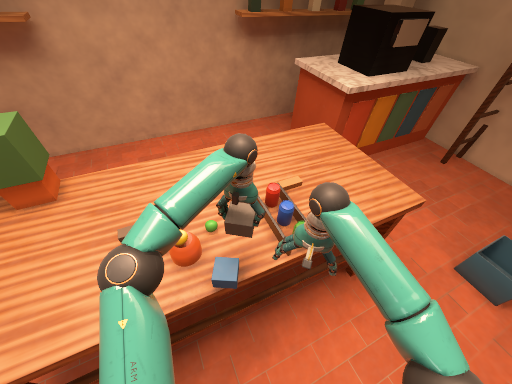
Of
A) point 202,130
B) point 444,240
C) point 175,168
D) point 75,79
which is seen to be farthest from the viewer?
point 202,130

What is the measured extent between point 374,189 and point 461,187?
2.021 m

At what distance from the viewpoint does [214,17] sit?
2223 mm

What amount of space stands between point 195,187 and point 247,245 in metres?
0.512

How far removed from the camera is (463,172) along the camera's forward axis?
2.550 metres

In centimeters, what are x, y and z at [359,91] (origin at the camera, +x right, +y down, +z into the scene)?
(85.4, -82.9, 185.1)

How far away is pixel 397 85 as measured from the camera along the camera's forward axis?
200.2 cm

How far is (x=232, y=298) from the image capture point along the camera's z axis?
148.2cm

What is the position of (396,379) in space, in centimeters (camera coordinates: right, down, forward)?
(76.7, 102.3, 122.4)

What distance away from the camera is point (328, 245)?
480 mm

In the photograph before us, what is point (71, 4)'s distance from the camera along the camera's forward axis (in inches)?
69.75

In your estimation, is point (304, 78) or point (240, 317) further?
point (304, 78)

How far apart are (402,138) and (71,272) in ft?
10.833

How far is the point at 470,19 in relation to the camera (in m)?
2.351

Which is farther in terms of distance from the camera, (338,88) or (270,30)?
(270,30)

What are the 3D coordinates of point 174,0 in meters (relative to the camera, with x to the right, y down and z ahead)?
(-0.732, -1.720, 2.014)

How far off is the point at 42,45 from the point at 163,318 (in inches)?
103.30

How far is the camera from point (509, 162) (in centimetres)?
238.2

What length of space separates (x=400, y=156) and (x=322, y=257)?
1.845 metres

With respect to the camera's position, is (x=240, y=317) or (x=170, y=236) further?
(x=240, y=317)

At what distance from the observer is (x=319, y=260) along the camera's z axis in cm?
170.3

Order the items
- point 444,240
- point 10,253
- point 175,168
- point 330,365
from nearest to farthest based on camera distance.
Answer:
point 10,253, point 175,168, point 330,365, point 444,240

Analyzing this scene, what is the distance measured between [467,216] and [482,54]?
173.1 centimetres
